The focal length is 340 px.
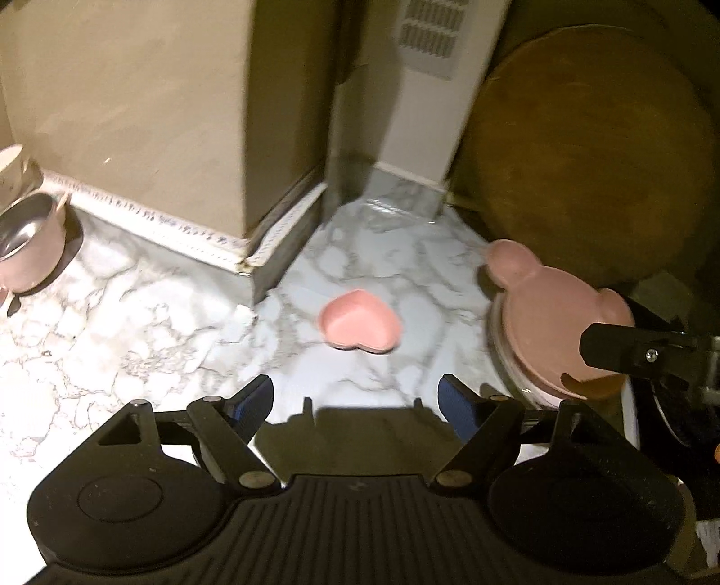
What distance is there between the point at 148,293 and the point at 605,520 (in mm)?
372

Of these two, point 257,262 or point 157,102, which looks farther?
point 257,262

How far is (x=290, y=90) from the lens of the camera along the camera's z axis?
0.224 meters

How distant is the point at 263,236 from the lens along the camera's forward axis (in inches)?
11.65

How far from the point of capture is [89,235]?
322 millimetres

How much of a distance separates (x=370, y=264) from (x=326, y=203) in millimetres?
90

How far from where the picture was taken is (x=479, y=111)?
1.040 ft

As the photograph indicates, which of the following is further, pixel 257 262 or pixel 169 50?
pixel 257 262

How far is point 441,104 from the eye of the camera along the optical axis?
346 millimetres

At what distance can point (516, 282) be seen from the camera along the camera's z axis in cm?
35.4

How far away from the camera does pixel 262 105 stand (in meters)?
0.200

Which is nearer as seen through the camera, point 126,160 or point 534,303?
point 126,160

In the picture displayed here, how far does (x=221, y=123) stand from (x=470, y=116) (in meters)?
0.280

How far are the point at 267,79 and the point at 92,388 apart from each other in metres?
0.294

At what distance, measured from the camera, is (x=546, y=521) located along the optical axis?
0.140 feet

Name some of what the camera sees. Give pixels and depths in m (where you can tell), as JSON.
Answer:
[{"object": "marble counter", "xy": [135, 324], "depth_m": 0.275}, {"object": "large round wooden board", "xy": [585, 153], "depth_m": 0.298}, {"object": "pink bear-eared plate", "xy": [558, 324], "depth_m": 0.347}, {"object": "pink pot", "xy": [27, 243]}, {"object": "small pink heart-shaped bowl", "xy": [360, 326], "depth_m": 0.321}]

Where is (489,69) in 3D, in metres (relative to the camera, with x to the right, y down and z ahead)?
(0.149, -0.264, 0.298)

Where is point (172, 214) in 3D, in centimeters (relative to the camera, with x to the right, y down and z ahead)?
(-17.6, -8.0, 27.5)
